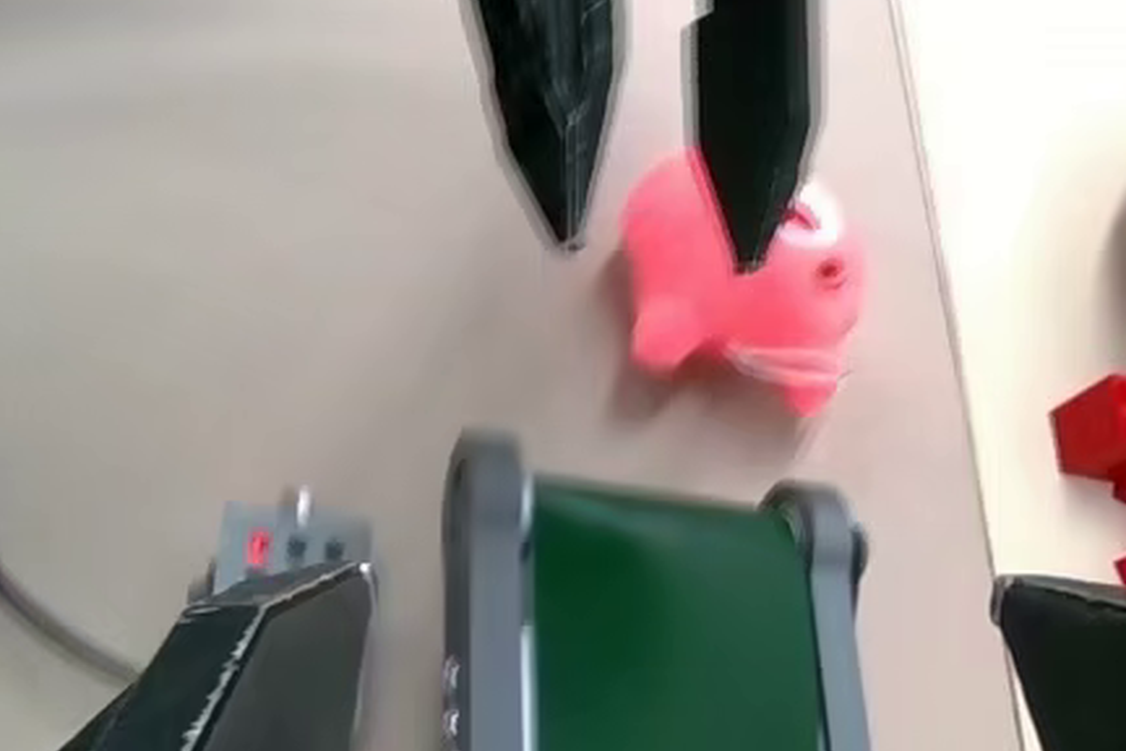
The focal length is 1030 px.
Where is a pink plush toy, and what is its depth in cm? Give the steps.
Location: (780, 319)
Edges: (624, 251), (859, 312)
Size in the image = sqrt((859 - 624)**2 + (312 - 251)**2) = 243 px
Actual size ~ 8.5 cm
Distance from the camera = focal length * actual size / size in the image = 1030 * 8.5 / 243 = 36.0 cm
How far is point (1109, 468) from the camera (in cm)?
43.5
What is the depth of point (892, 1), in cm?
51.6
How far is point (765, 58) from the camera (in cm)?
19.2
